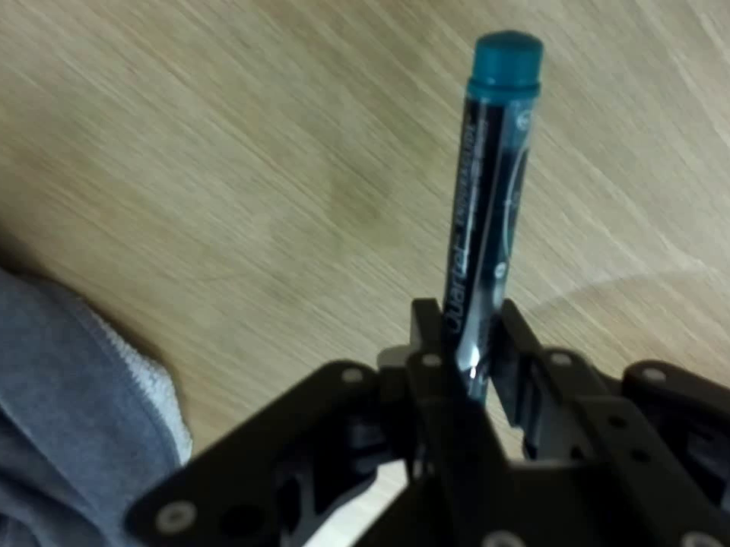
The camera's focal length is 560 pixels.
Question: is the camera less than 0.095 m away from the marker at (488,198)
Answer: no

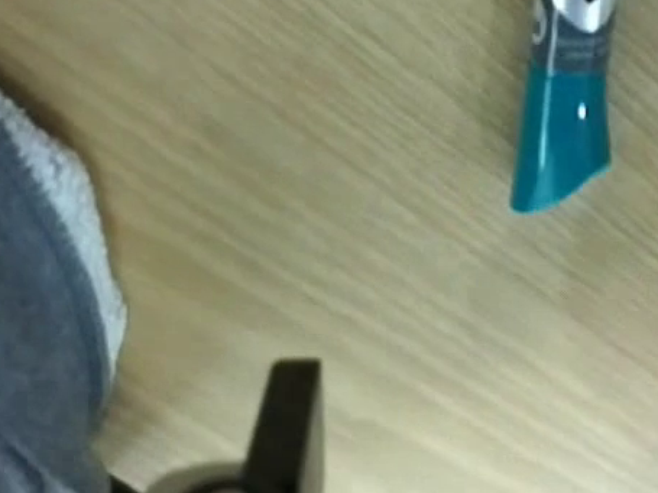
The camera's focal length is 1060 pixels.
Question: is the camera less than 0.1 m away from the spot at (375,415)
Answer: no

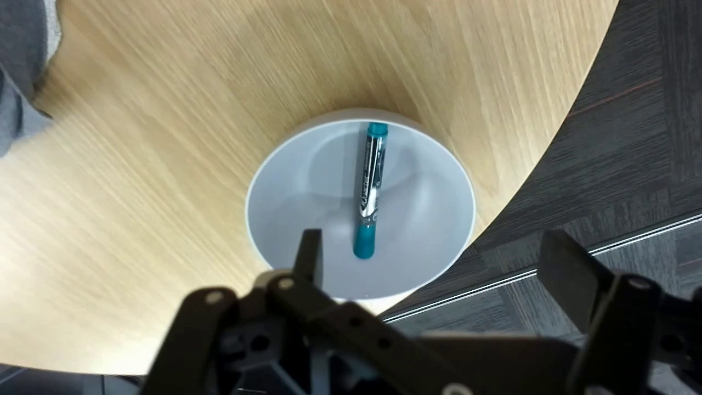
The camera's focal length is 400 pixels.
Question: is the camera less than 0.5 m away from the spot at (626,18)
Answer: no

